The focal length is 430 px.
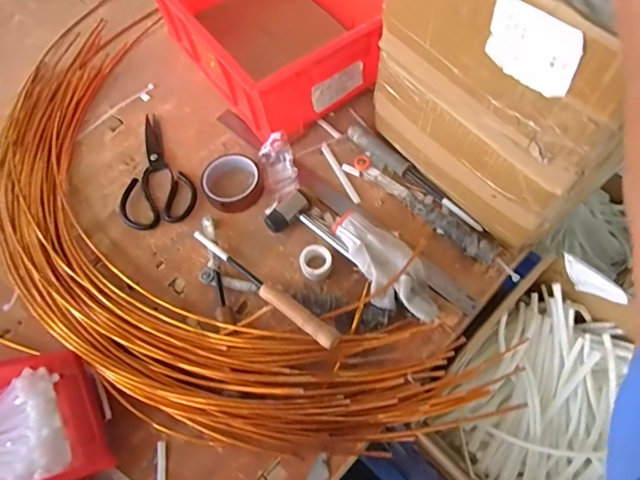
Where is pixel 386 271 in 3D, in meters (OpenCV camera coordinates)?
(0.091, 0.043, 0.583)

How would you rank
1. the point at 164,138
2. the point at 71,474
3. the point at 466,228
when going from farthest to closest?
the point at 164,138 > the point at 466,228 > the point at 71,474

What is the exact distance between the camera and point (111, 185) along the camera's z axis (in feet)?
2.445

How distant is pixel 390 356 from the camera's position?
22.35 inches

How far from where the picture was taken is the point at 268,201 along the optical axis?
69.7 cm

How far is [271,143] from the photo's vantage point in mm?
719

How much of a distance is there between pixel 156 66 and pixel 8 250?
43.2cm

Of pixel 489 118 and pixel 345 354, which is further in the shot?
pixel 345 354

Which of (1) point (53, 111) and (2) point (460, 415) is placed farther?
(1) point (53, 111)

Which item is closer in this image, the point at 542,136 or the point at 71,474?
the point at 542,136

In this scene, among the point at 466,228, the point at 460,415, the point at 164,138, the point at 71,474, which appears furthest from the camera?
the point at 164,138

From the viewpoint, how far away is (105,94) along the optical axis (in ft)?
2.757

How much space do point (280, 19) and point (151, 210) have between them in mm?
467

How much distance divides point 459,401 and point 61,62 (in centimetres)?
94.8

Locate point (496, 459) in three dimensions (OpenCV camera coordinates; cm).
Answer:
(23.4, 29.0, 56.3)

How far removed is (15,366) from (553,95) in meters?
0.651

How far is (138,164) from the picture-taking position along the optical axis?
2.500 ft

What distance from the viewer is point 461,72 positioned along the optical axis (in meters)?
0.474

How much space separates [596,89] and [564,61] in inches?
1.46

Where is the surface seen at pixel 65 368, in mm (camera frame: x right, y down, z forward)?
(-313, 158, 550)

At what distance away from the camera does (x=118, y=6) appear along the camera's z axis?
962 millimetres

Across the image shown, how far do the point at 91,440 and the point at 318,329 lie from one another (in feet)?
0.929

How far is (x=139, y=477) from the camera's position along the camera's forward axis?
0.538 metres
